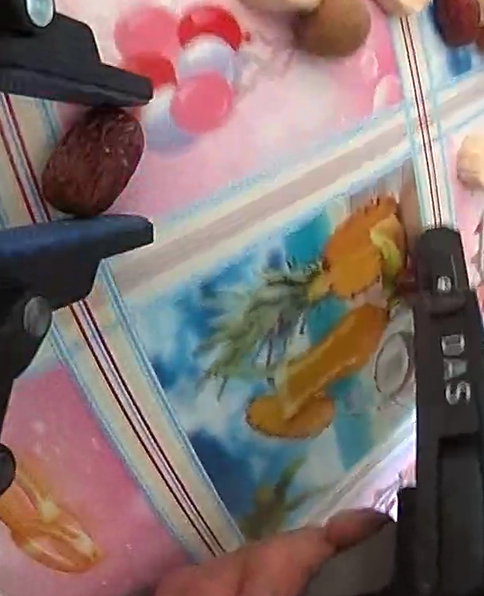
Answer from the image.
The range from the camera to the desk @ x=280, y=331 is 17.2 cm.
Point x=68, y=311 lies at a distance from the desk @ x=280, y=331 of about 7.3 cm.
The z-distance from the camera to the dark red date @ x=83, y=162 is 10.8 cm.
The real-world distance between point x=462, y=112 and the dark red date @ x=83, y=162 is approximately 17.0 cm.
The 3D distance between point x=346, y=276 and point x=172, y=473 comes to 9.0 cm.
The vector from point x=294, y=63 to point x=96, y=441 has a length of 12.7 cm.
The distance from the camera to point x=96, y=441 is 14.1 cm.
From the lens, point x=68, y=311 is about 12.6 cm away.
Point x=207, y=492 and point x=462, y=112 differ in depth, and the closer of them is point x=207, y=492.
